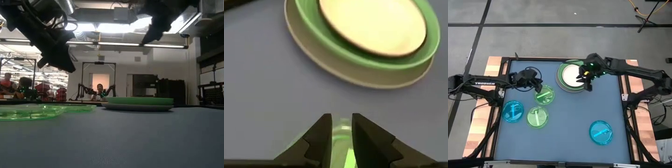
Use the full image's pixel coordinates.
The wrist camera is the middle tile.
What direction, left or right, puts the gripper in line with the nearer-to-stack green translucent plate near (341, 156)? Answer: right
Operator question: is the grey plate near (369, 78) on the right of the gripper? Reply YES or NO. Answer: YES
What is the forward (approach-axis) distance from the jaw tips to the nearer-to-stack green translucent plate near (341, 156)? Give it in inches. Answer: 3.1 in
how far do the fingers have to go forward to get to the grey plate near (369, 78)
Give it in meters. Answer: 0.156 m
